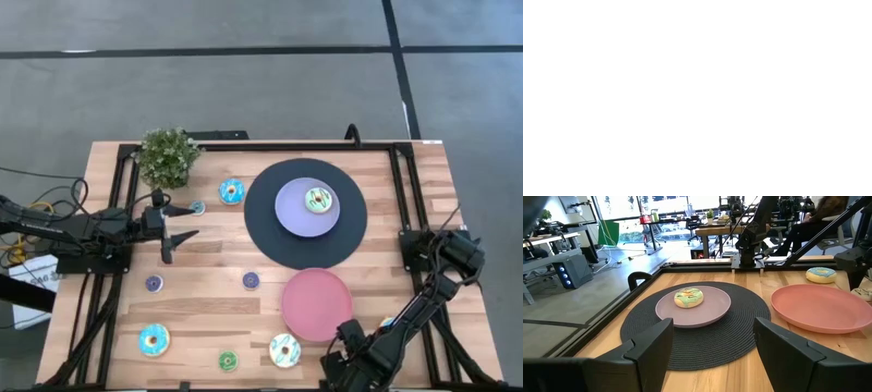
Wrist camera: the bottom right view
Laterally, the green-iced donut at (688,298) lies away from the gripper tips by 4.0 centimetres left.
Only counting the approach direction, the green-iced donut at (688,298) is forward of the fingertip plane by 35.1 centimetres.
Ignoring sideways offset, the lavender plate at (714,307) is ahead of the fingertips along the gripper's axis by 33.9 centimetres.
